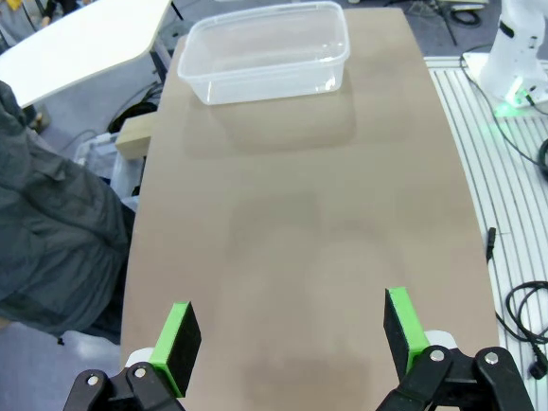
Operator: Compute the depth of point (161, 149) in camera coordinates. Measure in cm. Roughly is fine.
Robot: 67 centimeters
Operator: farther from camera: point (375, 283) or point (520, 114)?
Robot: point (520, 114)
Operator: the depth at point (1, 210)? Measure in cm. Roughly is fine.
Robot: 41 centimeters
